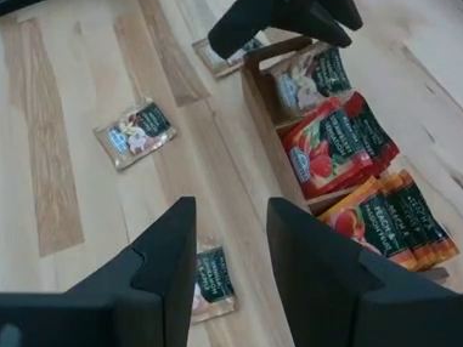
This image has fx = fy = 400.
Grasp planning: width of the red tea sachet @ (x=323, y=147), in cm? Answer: around 6.0 cm
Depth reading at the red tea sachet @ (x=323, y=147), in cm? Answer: around 32.8 cm
